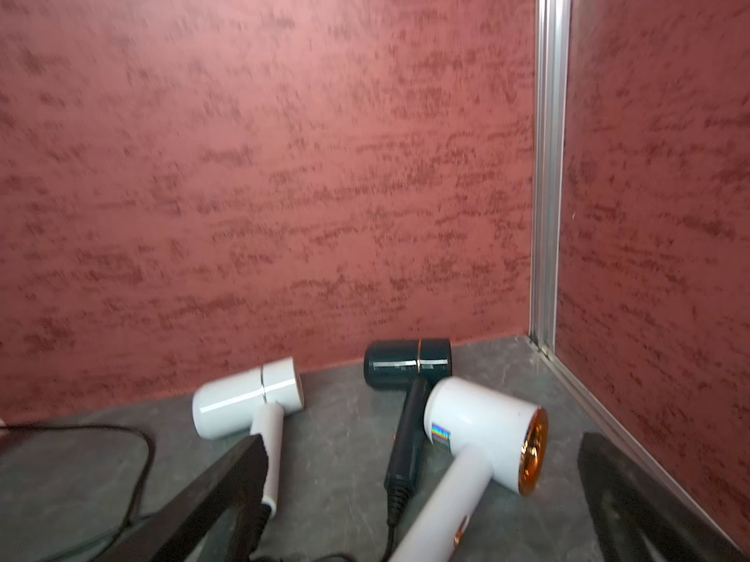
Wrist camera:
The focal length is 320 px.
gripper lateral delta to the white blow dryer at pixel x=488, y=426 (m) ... right: 0.061
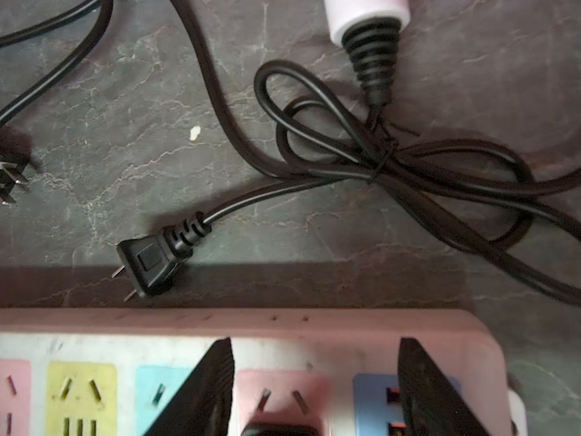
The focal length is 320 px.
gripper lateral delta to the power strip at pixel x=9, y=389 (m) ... left: 0.129
